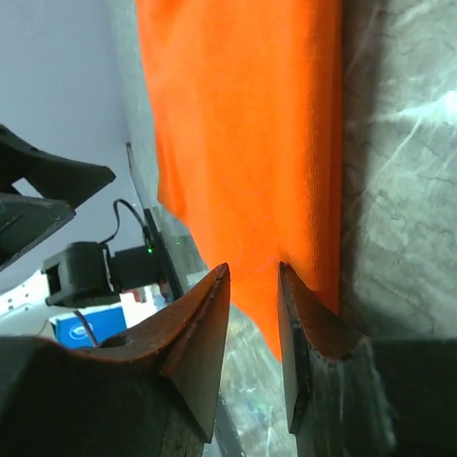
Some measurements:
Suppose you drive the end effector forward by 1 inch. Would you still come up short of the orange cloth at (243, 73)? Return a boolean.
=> True
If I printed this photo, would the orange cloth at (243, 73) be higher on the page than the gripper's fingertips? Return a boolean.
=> True
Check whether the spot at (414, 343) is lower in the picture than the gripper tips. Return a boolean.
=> True
